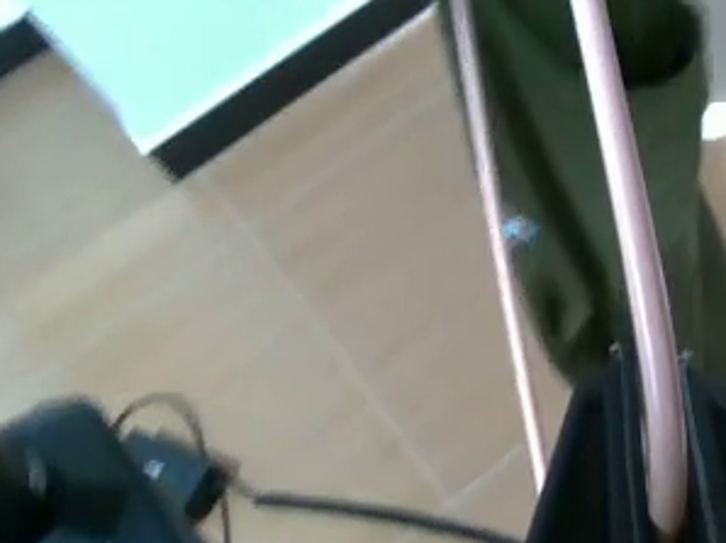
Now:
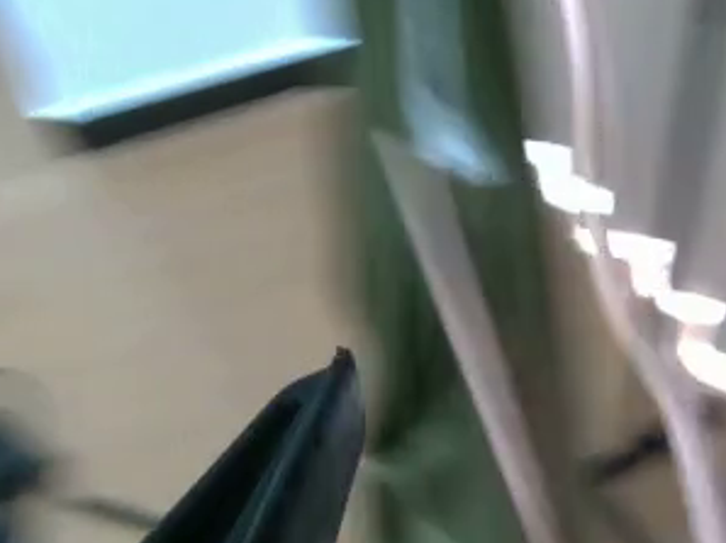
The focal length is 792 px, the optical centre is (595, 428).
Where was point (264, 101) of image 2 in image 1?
[328, 73]
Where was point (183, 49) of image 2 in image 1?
[242, 44]
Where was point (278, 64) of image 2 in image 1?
[332, 32]
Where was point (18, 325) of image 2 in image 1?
[169, 348]
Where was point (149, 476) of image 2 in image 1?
[313, 464]
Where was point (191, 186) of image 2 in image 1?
[283, 177]
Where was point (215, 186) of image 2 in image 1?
[305, 171]
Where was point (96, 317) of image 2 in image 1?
[232, 325]
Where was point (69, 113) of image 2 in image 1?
[159, 137]
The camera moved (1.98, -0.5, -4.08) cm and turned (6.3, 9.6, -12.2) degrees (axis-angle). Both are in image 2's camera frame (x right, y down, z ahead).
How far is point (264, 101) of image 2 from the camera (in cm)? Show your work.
Match in image 1: (328, 73)
Lens distortion: small
Without the rotation = (328, 73) rotated by (-6.3, -9.6, 12.2) degrees = (264, 91)
Shift in y = 91 − 101 = -10 px
Pixels from centre = 91 − 428 = -337 px
Depth = (focal length × move down − pixels from centre × move ahead) / shift = (792 × (-0.5) − (-337) × (-4.08)) / (-10) = (-396 − 1374.96) / (-10) = -1770.96 / (-10) = 177.1 cm
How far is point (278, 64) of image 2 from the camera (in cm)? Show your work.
Match in image 1: (332, 32)
Lens distortion: small
Without the rotation = (332, 32) rotated by (-6.3, -9.6, 12.2) degrees = (279, 55)
Shift in y = 55 − 64 = -9 px, too small to triangulate
Depth by eye ≈ 177.4 cm
